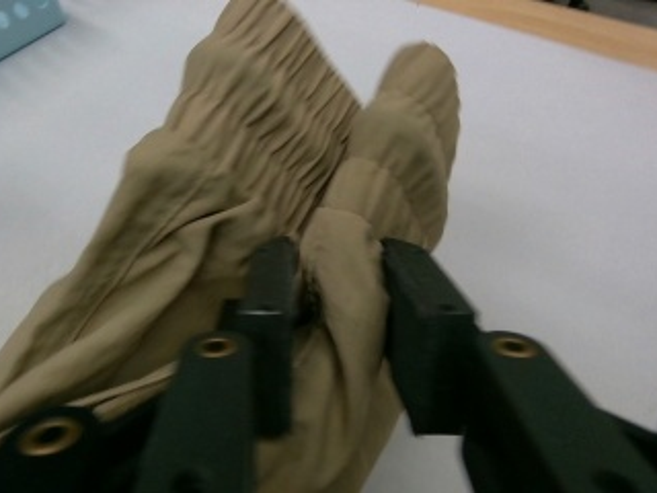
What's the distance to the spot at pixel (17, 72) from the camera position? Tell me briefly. The spot at pixel (17, 72) appears at a camera distance of 270 millimeters.
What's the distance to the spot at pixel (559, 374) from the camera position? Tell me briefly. The spot at pixel (559, 374) appears at a camera distance of 64 millimeters.
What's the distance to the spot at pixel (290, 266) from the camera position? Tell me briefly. The spot at pixel (290, 266) appears at a camera distance of 93 millimeters.
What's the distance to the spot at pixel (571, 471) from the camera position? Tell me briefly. The spot at pixel (571, 471) appears at a camera distance of 48 millimeters.
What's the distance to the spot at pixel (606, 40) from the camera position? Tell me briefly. The spot at pixel (606, 40) appears at a camera distance of 345 millimeters.
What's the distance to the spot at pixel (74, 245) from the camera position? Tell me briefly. The spot at pixel (74, 245) appears at a camera distance of 198 millimeters.
